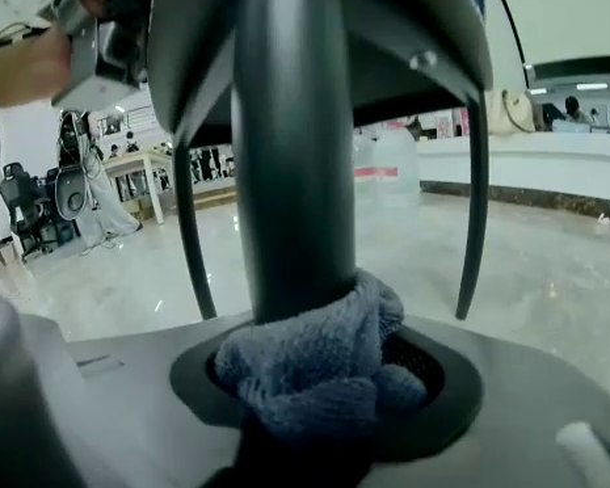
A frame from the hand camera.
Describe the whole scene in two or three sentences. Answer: A thick dark post stands in the middle of the view, with a bunched blue-grey cloth around its base. Behind it is a dark piece of furniture with thin legs on a pale, shiny floor. The room beyond is bright, with a table on the left, a clear bottle and a long white counter on the right.
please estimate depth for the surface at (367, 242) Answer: The depth is 73.2 centimeters.
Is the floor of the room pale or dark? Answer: Pale
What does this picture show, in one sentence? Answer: It shows a close, wide-angle view of a dark post with a blue-grey cloth at its base, in a bright room with furniture in the background.
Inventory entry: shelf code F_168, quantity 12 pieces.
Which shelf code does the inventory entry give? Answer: The inventory entry gives the shelf code F_168.
